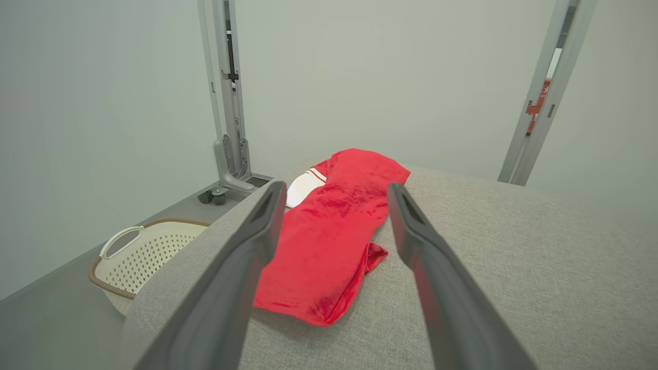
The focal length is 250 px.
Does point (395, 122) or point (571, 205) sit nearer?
point (571, 205)

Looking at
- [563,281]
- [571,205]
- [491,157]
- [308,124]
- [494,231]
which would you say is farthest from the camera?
[308,124]

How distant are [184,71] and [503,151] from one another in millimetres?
1034

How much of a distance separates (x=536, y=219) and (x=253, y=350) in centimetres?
41.3

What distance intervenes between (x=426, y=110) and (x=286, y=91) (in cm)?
50.1

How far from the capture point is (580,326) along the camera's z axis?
0.715 ft

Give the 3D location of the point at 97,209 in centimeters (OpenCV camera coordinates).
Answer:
(-62.7, 9.4, 66.4)

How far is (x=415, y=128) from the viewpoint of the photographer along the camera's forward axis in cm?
81.6

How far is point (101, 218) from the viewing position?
67.5 centimetres

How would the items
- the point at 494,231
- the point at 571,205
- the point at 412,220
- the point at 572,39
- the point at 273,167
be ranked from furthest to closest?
the point at 273,167, the point at 572,39, the point at 571,205, the point at 494,231, the point at 412,220

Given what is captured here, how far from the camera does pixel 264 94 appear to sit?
3.208 ft

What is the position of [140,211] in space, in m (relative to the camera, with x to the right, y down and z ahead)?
(-0.585, 0.112, 0.772)

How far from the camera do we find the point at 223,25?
0.895 meters

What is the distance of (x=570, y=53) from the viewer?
59.6 cm

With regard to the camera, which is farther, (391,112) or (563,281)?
(391,112)

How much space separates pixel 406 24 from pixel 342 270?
0.736 meters

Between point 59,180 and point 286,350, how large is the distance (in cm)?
72.3

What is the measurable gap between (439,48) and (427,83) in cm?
9.7

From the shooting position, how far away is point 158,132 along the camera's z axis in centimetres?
77.4

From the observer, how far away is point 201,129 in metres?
0.916

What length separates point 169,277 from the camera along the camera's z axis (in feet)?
0.942

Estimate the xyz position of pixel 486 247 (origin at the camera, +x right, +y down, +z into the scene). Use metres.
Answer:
(0.196, 0.089, 0.305)

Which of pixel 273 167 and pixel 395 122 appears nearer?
pixel 395 122
